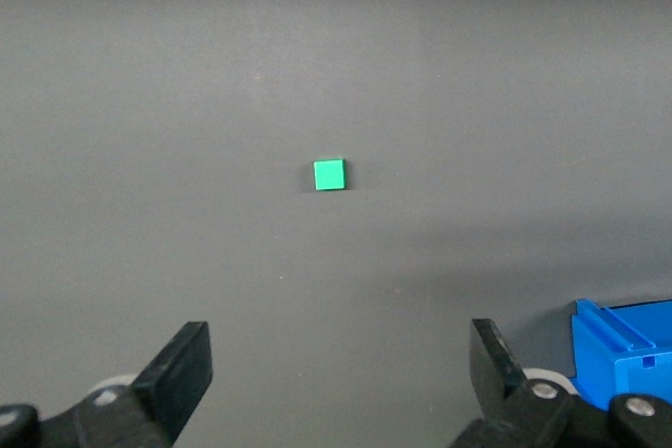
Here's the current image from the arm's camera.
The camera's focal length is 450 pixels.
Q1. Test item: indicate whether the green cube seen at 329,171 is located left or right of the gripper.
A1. I'd say left.

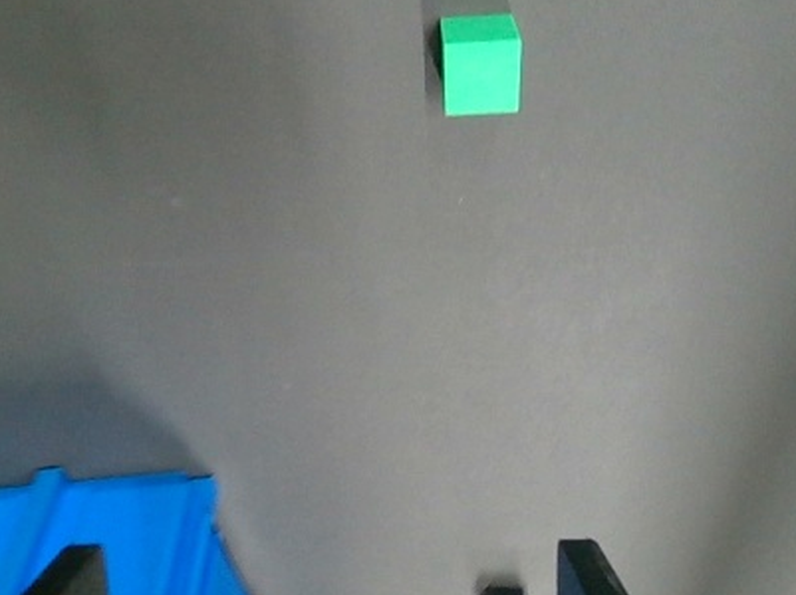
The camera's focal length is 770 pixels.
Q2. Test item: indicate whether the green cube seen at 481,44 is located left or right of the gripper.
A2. I'd say right.

